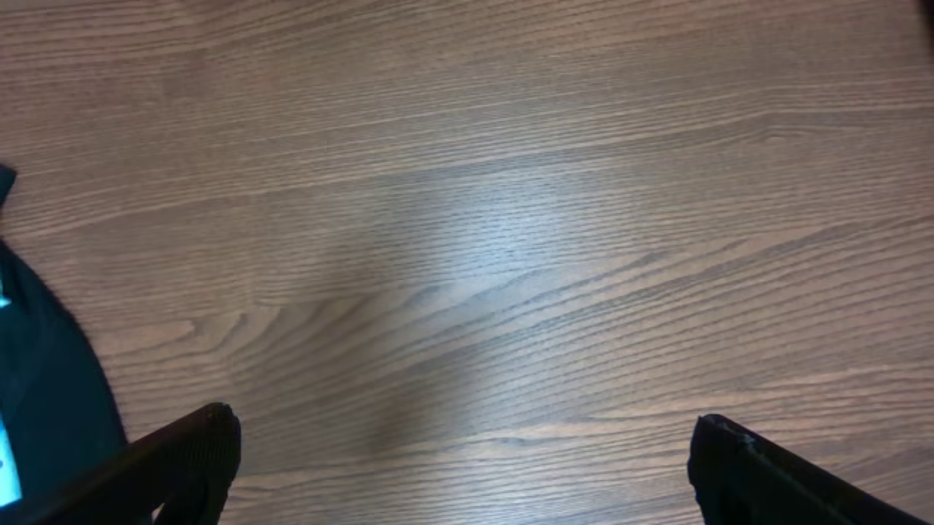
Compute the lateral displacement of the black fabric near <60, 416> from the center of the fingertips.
For the black fabric near <60, 416>: 29.9 centimeters left.
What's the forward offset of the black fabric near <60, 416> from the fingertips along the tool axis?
Roughly 18.7 centimeters ahead of the tips.
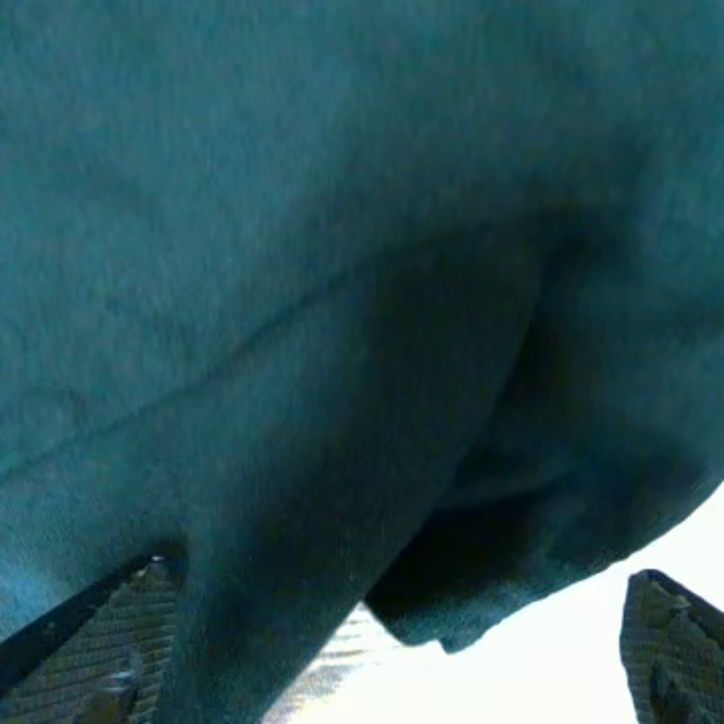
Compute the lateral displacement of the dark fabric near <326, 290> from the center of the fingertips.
For the dark fabric near <326, 290>: 1.2 centimeters left.
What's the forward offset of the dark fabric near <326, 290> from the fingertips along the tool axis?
Roughly 3.4 centimeters ahead of the tips.
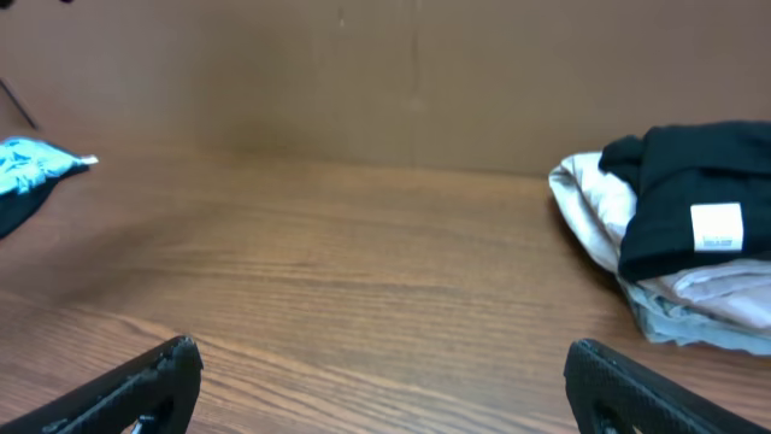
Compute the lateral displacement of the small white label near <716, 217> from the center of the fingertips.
For the small white label near <716, 217>: 23.2 centimeters right.
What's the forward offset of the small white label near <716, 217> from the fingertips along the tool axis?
Roughly 17.5 centimeters ahead of the tips.
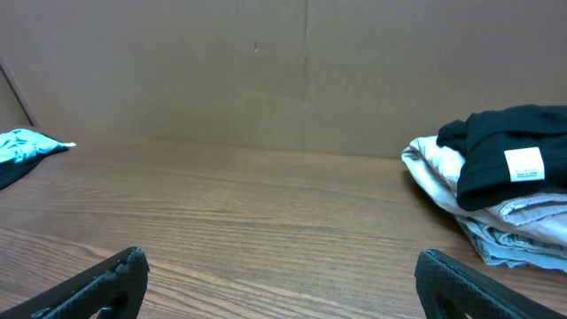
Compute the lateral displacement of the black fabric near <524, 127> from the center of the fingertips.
For the black fabric near <524, 127>: 28.5 centimeters right.
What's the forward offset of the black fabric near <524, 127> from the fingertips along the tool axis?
Roughly 25.0 centimeters ahead of the tips.
